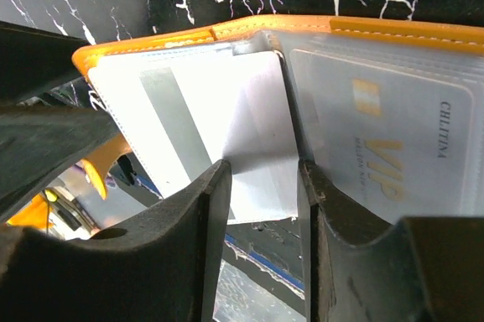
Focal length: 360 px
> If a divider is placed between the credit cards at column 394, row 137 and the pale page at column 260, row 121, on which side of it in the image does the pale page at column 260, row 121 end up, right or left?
left
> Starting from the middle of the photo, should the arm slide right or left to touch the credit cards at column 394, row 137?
right
